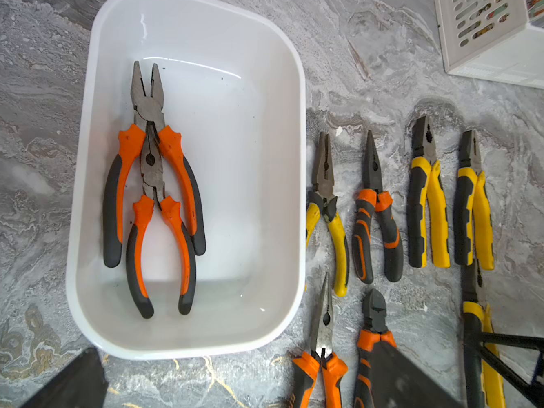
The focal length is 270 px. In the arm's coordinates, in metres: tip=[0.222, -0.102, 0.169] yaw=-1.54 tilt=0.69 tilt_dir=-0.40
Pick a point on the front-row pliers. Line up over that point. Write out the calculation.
Front-row pliers: pixel (307, 364)
Going straight down, the gripper lands at: (184, 291)
Gap right in the picture ≈ 0.115 m
Gap up in the picture ≈ -0.068 m
Picture right, in the arm's axes = (cos(yaw), sin(yaw)) = (cos(-1.54), sin(-1.54)) = (0.031, -1.000)
Picture up, in the arm's axes = (-sin(yaw), cos(yaw)) = (1.000, 0.031)
Move = gap right × picture right + gap up × picture up = 0.115 × (0.031, -1.000) + (-0.068) × (1.000, 0.031) = (-0.064, -0.117) m
New position = tip + move = (0.222, -0.102) + (-0.064, -0.117) = (0.158, -0.219) m
Distance to move = √((-0.064)² + (-0.117)²) = 0.133 m
Lined up before the move (within 0.02 m)? 0.133 ≥ 0.02, so no
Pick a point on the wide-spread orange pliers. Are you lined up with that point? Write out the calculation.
Wide-spread orange pliers: pixel (149, 140)
Going straight down, the gripper lands at: (184, 291)
Gap right in the picture ≈ -0.030 m
Gap up in the picture ≈ 0.121 m
Picture right, in the arm's axes = (cos(yaw), sin(yaw)) = (cos(-1.54), sin(-1.54)) = (0.031, -1.000)
Picture up, in the arm's axes = (-sin(yaw), cos(yaw)) = (1.000, 0.031)
Move = gap right × picture right + gap up × picture up = -0.030 × (0.031, -1.000) + 0.121 × (1.000, 0.031) = (0.120, 0.034) m
New position = tip + move = (0.222, -0.102) + (0.120, 0.034) = (0.342, -0.068) m
Distance to move = √(0.120² + 0.034²) = 0.125 m
Lined up (within 0.02 m)? 0.125 ≥ 0.02, so no
